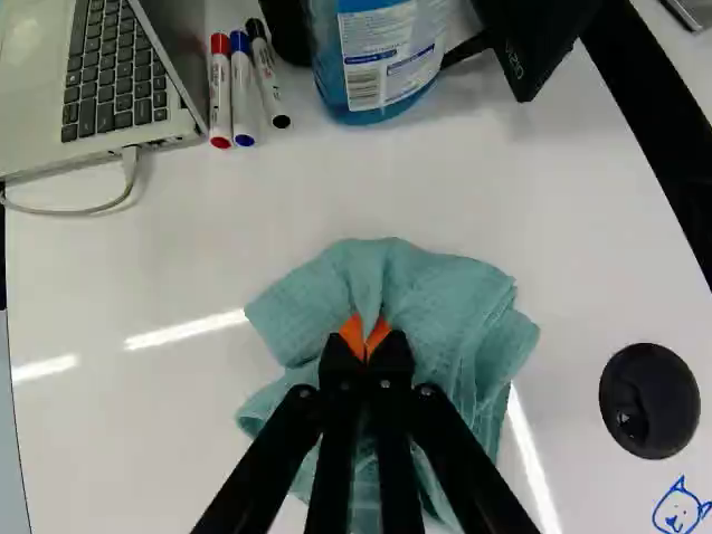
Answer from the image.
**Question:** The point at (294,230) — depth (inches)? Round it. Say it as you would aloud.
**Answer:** Nine inches.

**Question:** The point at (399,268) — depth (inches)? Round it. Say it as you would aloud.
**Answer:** Eight inches.

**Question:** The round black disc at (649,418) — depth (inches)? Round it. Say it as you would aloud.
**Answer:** Eight inches.

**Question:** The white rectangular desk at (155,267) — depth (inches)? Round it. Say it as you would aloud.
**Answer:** Nine inches.

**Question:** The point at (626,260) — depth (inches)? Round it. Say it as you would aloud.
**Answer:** Nine inches.

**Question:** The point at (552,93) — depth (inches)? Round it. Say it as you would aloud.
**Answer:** Ten inches.

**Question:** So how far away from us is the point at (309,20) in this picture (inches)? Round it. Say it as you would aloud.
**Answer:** Seven inches.

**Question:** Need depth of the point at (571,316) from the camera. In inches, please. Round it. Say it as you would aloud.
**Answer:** Eight inches.

